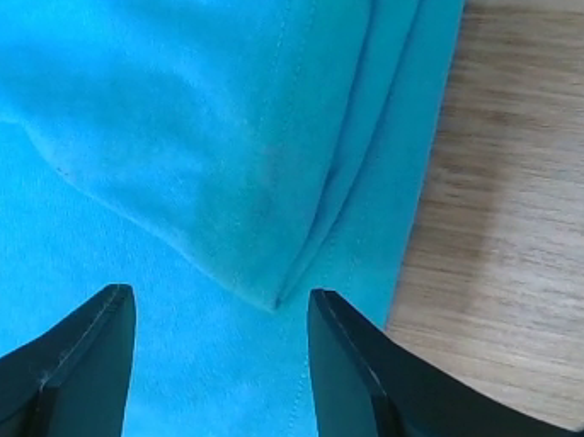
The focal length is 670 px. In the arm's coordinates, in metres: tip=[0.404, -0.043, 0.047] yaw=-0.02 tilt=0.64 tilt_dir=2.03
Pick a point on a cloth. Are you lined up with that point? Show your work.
Cloth: pixel (12, 65)
Going straight down, the gripper lands at: (248, 265)
Offset right in the picture ≈ -0.067 m
Offset up in the picture ≈ 0.048 m
Picture right, in the arm's axes = (cos(yaw), sin(yaw)) = (cos(-0.02), sin(-0.02)) = (1.000, -0.020)
Picture up, in the arm's axes = (-sin(yaw), cos(yaw)) = (0.020, 1.000)
Move = offset right × picture right + offset up × picture up = -0.067 × (1.000, -0.020) + 0.048 × (0.020, 1.000) = (-0.066, 0.049) m
New position = tip + move = (0.404, -0.043) + (-0.066, 0.049) = (0.338, 0.006) m
Distance to move = √((-0.066)² + 0.049²) = 0.082 m
Lined up (within 0.02 m)? 0.082 ≥ 0.02, so no
